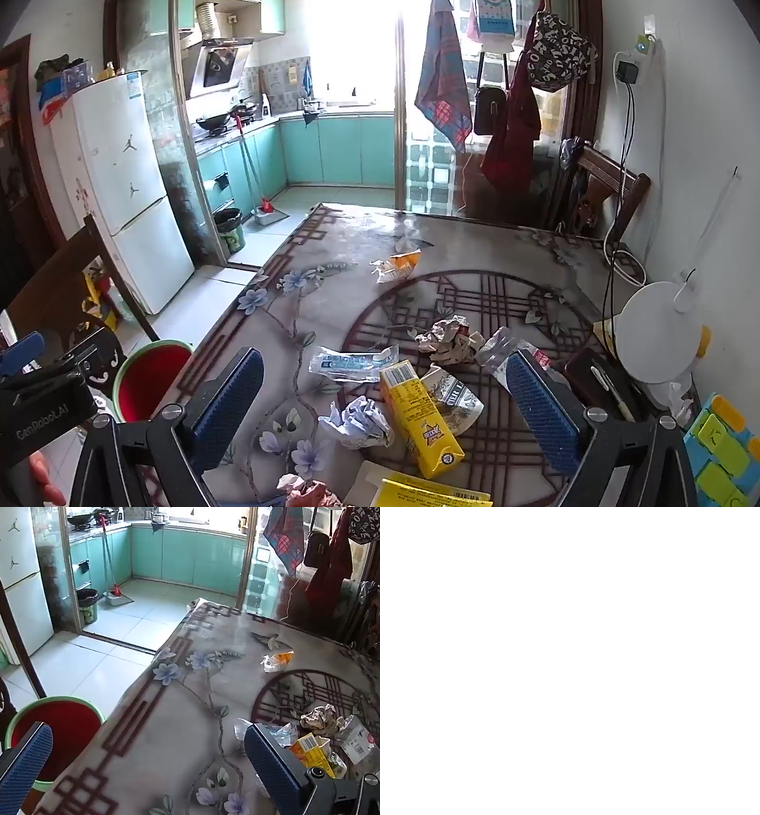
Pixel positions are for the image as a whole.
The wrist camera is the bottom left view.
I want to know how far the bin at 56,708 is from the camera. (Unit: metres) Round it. 0.50 metres
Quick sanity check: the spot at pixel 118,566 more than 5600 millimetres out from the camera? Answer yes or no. No
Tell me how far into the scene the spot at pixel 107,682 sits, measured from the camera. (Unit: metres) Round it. 1.43 metres
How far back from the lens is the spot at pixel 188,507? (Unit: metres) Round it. 2.57 metres
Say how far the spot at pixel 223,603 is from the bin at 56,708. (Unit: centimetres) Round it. 227 centimetres
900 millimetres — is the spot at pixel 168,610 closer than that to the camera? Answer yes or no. No
